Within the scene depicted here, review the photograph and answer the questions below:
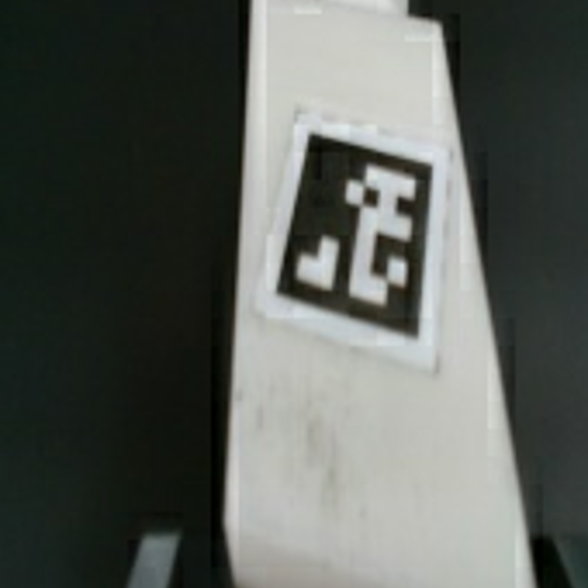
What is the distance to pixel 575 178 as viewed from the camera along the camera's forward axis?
0.534 ft

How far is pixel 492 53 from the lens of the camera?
0.173 metres

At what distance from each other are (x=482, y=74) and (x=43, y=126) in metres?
0.133

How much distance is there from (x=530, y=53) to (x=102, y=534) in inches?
5.90

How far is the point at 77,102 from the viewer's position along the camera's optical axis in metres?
0.164

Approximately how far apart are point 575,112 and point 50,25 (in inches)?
6.42

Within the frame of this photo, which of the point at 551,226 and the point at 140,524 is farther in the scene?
the point at 551,226

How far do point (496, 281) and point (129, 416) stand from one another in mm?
103

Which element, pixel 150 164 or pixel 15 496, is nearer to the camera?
pixel 15 496

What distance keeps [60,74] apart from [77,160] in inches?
0.71

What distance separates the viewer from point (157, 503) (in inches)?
5.46

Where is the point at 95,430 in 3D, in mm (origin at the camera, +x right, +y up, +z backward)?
(-50, -19, -143)

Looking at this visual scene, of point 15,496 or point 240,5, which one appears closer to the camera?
point 15,496

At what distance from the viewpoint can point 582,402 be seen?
147 mm

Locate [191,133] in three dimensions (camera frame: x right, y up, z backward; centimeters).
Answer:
(-3.0, 2.7, -16.2)

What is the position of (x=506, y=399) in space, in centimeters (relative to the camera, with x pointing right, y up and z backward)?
(5.8, -1.6, -14.6)

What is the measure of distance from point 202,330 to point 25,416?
0.147ft

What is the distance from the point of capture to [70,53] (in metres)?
0.168

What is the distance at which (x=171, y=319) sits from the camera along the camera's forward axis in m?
0.149

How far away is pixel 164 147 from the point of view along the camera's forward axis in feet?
0.529

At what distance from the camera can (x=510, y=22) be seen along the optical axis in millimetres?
176
